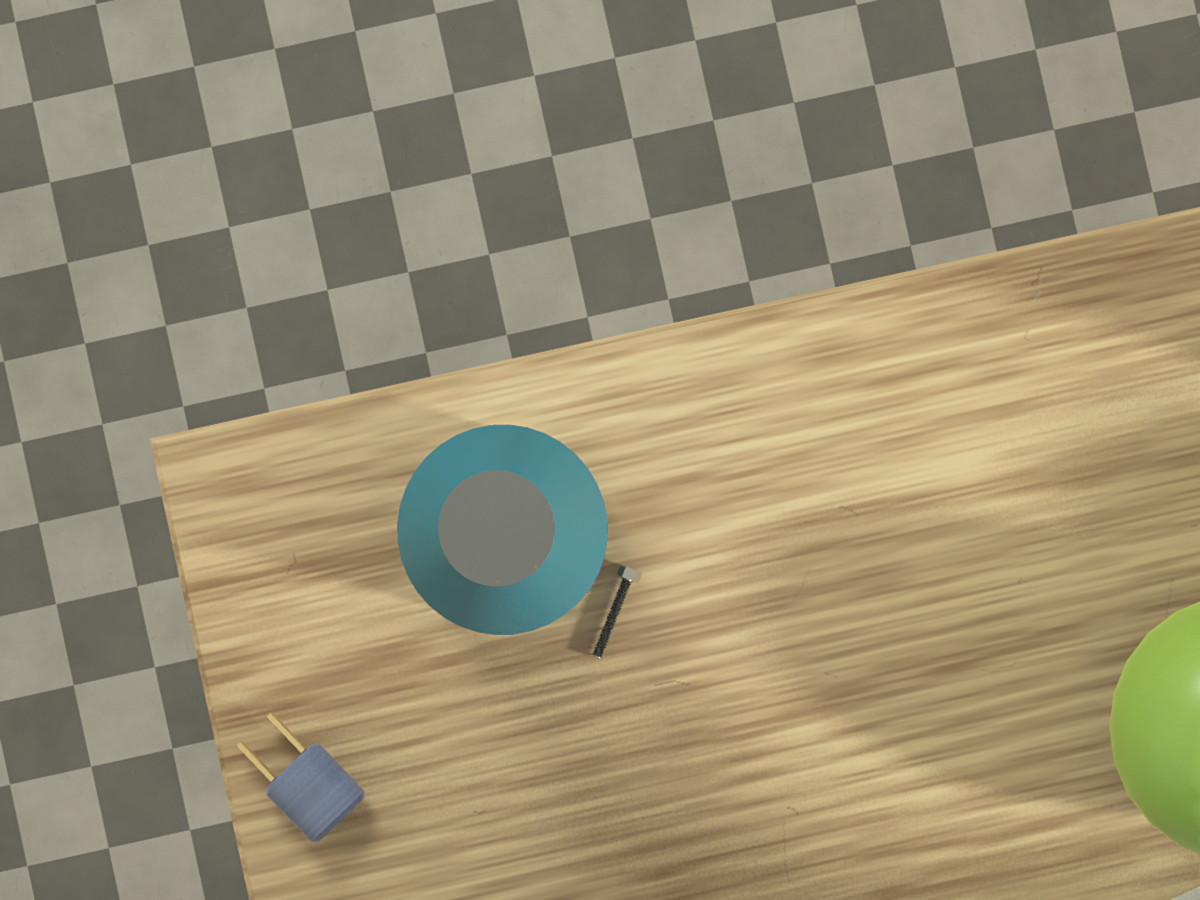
* **nearer the camera, the bolt at (616, 607) or the bottle at (502, 529):** The bottle
* **farthest of the point at (313, 234) and the plug at (310, 787):** The point at (313, 234)
* **more remote of the point at (1149, 623) and the point at (249, 240):** The point at (249, 240)
* **the point at (1183, 833) depth estimate:** 915 millimeters
